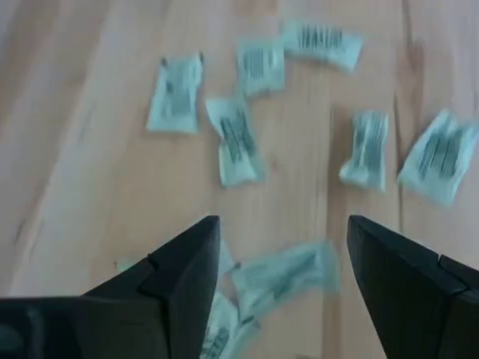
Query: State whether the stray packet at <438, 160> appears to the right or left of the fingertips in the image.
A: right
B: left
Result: A
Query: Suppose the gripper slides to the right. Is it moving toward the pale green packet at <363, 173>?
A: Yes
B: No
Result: A
